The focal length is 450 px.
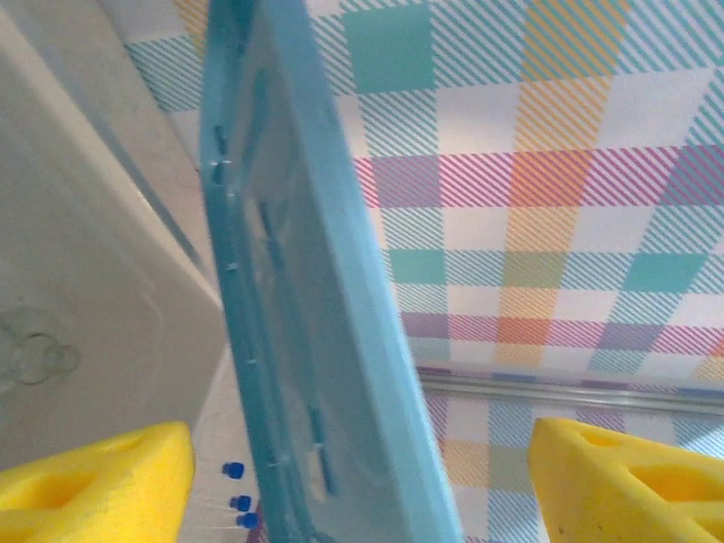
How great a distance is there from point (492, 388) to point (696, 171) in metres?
0.597

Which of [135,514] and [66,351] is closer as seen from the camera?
[135,514]

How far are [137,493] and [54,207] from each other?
312 millimetres

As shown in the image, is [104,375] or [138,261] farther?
[104,375]

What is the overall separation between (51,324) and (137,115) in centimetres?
25.6

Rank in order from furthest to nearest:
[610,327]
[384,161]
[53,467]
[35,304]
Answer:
[610,327] > [384,161] > [35,304] > [53,467]

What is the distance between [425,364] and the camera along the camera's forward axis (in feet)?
3.231

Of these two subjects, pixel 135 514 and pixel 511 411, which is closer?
pixel 135 514

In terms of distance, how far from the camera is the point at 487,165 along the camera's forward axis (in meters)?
0.546

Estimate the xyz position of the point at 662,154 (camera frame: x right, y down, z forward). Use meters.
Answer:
(0.342, -0.132, 0.490)

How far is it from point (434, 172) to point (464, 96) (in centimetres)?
10.9

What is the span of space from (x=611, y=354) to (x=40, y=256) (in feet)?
2.872

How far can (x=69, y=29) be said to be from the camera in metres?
0.428

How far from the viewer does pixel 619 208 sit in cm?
55.8

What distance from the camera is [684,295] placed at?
0.658 meters

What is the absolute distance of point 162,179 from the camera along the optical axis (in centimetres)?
56.1

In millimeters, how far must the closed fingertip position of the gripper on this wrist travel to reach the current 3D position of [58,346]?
335

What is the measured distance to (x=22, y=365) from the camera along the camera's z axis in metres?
0.390

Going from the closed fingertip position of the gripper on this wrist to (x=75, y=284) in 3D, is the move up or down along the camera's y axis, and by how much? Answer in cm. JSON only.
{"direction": "up", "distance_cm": 2.5}

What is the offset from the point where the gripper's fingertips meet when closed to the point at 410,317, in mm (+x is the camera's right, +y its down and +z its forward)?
(103, 49, 752)

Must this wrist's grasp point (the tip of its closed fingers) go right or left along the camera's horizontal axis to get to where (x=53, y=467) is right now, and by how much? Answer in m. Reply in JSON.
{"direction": "left", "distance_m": 0.049}

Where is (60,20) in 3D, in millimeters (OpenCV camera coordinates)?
(-281, -240, 419)

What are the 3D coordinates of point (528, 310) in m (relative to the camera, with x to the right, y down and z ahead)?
(0.297, 0.064, 0.758)

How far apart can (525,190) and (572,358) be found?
1.441 feet

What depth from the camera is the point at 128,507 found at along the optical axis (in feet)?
0.225

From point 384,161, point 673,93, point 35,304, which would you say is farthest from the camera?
point 384,161

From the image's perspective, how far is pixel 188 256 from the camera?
0.342 m
